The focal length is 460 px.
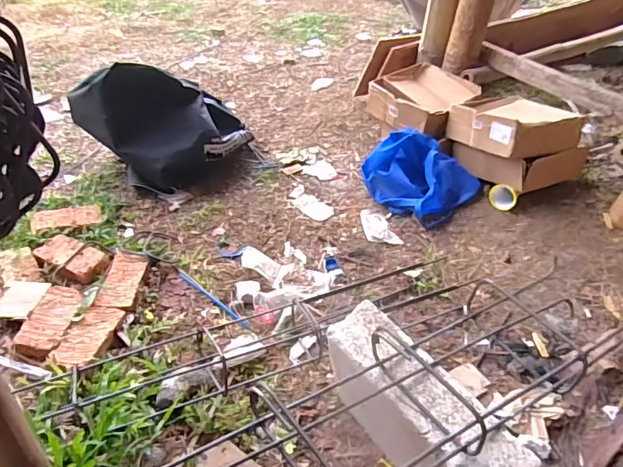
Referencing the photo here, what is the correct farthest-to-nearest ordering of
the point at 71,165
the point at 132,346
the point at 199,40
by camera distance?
the point at 199,40 → the point at 71,165 → the point at 132,346

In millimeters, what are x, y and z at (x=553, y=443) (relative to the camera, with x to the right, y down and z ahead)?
(422, 369, 841)

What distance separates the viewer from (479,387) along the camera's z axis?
3.044 feet

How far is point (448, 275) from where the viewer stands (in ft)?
3.778

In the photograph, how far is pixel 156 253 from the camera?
3.656ft

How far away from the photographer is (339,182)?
4.701ft

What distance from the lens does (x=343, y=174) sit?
4.822 feet

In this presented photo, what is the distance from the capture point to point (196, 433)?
0.800 m

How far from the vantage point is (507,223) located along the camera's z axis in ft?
4.226

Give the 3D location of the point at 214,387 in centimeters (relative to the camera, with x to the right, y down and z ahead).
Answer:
(-18.3, 29.0, 86.5)

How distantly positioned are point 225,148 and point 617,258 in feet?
3.460

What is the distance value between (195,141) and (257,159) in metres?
0.273

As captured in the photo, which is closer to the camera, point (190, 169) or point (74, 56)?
point (190, 169)

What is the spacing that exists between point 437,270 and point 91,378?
2.639 ft

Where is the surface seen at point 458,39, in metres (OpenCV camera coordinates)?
(0.464, -0.617, 1.508)

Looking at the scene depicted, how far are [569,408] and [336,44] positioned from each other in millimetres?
1945

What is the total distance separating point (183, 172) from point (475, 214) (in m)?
0.835

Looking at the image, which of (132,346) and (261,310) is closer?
(132,346)

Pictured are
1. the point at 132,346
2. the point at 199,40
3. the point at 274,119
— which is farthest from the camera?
the point at 199,40

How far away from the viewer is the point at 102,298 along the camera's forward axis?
0.987 metres

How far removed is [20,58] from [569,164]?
4.483ft

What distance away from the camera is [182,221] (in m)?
1.250

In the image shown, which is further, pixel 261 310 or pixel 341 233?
pixel 341 233
